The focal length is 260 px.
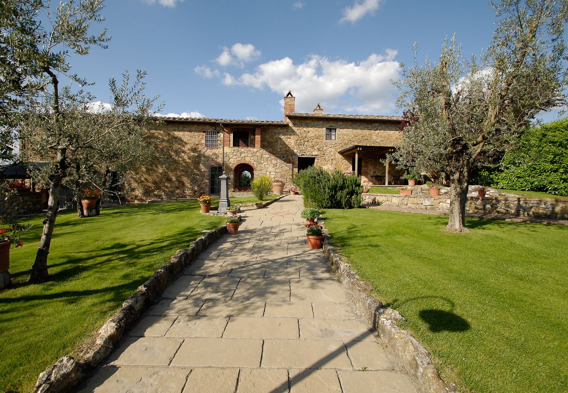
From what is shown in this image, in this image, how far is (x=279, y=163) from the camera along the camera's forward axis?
18.2m

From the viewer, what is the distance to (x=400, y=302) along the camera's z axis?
3.01 metres

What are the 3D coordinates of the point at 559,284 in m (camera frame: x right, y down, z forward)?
(3.71, 1.18, 3.50)

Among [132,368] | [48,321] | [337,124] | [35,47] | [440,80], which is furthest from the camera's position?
[337,124]

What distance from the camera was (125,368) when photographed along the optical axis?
218 cm

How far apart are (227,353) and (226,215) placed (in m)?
7.04

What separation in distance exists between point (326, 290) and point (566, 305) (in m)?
2.71

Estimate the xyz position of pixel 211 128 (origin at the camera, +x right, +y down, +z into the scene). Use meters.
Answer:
(-4.90, -4.63, 17.66)

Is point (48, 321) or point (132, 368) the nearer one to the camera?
point (132, 368)

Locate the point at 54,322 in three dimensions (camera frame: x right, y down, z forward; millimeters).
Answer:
(-2315, 1275, 2627)

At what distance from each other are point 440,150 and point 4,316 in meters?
7.58

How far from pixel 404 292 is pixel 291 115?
16276mm

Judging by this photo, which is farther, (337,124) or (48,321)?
(337,124)

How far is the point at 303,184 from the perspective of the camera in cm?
1119

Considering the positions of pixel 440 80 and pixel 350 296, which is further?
pixel 440 80

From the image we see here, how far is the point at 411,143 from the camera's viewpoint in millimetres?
6633

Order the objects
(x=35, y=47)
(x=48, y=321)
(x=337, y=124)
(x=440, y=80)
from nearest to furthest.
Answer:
1. (x=48, y=321)
2. (x=35, y=47)
3. (x=440, y=80)
4. (x=337, y=124)

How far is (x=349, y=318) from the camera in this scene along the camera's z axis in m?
2.99

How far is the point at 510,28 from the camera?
548 centimetres

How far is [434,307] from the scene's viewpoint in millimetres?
2902

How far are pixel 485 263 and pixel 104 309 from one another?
554 cm

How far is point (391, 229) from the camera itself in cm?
663

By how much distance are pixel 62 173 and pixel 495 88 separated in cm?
824
